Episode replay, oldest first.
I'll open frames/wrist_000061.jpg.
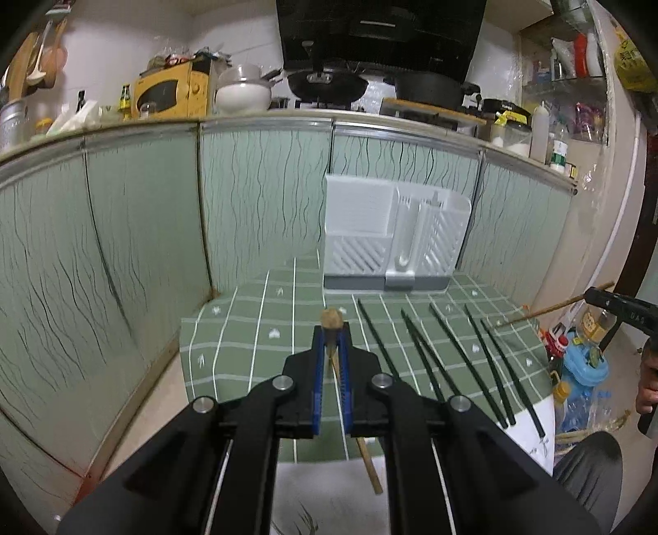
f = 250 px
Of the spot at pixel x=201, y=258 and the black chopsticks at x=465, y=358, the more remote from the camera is the spot at pixel x=201, y=258.
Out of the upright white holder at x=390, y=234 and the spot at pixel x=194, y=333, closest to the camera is the spot at pixel x=194, y=333.
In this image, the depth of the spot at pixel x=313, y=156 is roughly 67.9 centimeters.
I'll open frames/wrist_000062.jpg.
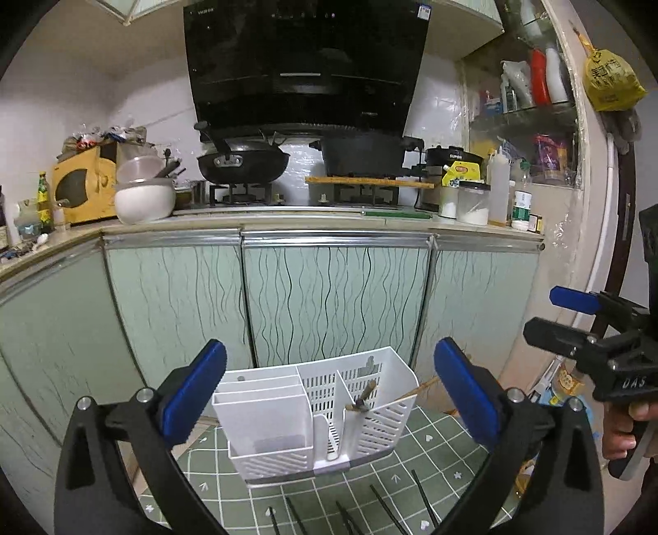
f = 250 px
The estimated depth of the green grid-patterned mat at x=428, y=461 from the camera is 31.0 centimeters.
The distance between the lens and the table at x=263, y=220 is 53.8 centimeters.
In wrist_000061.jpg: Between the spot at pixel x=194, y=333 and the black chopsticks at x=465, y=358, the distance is 38.3 centimeters.
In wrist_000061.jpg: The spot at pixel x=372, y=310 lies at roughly 38.7 centimeters from the camera.
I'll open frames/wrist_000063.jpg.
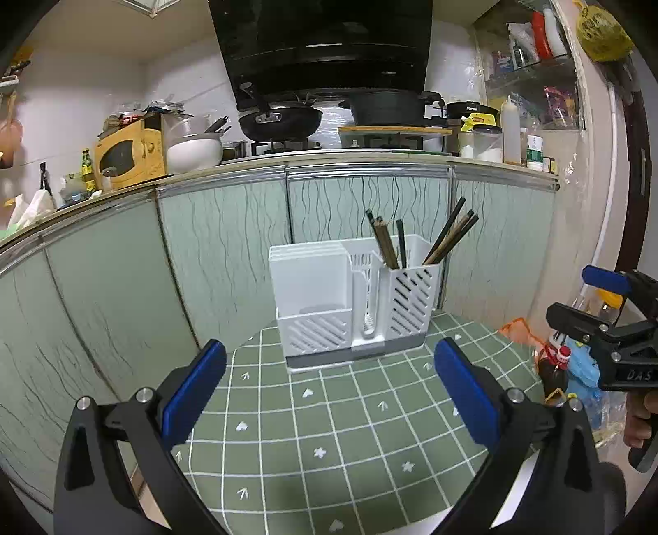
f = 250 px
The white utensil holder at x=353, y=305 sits 34.9 centimeters from the camera.
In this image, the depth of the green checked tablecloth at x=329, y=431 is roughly 27.8 centimeters.
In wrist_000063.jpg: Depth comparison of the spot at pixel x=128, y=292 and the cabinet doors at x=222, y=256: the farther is the cabinet doors at x=222, y=256.
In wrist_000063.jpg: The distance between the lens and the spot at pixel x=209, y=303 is 81.7 centimeters.
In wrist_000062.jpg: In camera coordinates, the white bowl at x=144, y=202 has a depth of 49.5 centimeters.
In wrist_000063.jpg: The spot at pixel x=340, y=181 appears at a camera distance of 63.0 centimeters.
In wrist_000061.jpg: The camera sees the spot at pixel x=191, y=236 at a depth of 78.6 centimeters.
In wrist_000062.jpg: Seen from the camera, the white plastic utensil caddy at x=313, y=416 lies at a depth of 23.9 centimeters.
